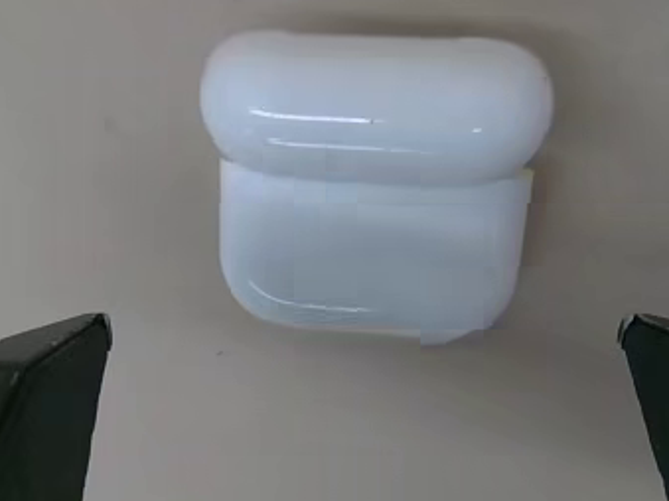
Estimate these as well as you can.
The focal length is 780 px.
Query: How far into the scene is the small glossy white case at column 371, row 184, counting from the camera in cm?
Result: Maybe 11 cm.
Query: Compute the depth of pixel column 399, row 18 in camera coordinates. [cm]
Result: The camera is 12 cm from pixel column 399, row 18.
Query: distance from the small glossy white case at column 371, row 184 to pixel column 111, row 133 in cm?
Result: They're about 5 cm apart.
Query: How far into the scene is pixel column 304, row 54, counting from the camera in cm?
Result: That's 11 cm.
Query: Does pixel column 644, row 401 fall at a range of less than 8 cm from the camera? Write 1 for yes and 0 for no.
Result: 0
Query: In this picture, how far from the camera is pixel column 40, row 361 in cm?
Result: 7 cm.
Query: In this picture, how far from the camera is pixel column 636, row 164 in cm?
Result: Roughly 12 cm from the viewpoint.
